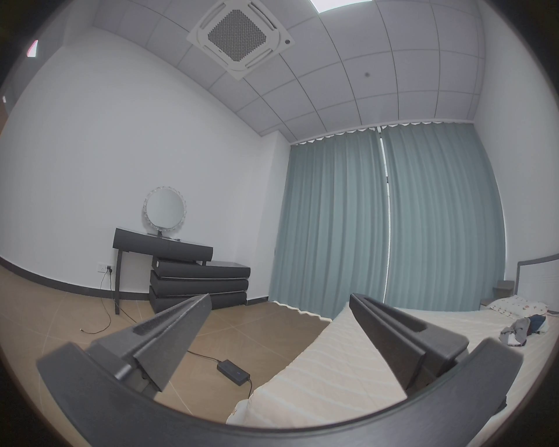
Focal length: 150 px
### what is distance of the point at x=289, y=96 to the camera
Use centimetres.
Somewhere near 174.8 centimetres.

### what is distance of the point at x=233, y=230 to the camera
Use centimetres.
Somewhere near 227.6 centimetres.

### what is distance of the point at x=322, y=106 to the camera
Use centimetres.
Somewhere near 183.1 centimetres.

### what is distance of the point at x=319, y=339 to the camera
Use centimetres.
Somewhere near 62.0 centimetres.

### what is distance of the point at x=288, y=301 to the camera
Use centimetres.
Somewhere near 213.8 centimetres.

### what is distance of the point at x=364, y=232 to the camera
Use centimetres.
Somewhere near 176.3 centimetres.

